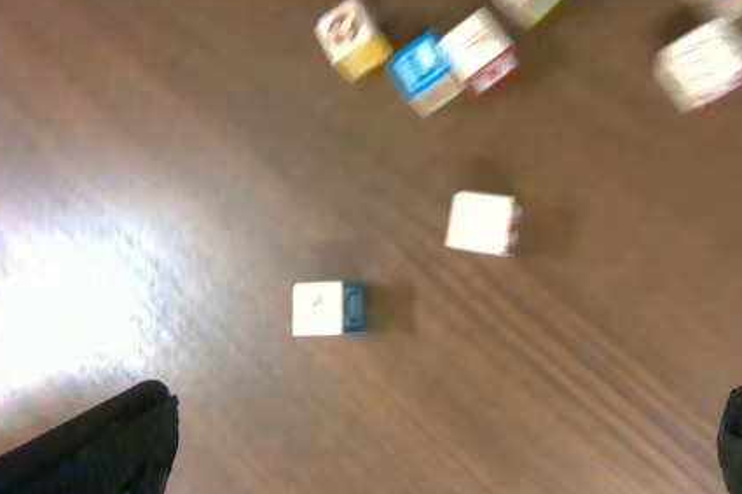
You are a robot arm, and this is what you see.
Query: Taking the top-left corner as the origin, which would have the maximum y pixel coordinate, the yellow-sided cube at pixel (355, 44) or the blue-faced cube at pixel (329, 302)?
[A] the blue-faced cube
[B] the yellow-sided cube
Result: A
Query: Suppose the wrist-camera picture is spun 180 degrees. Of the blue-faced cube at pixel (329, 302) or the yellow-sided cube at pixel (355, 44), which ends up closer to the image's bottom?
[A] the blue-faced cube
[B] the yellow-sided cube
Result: B
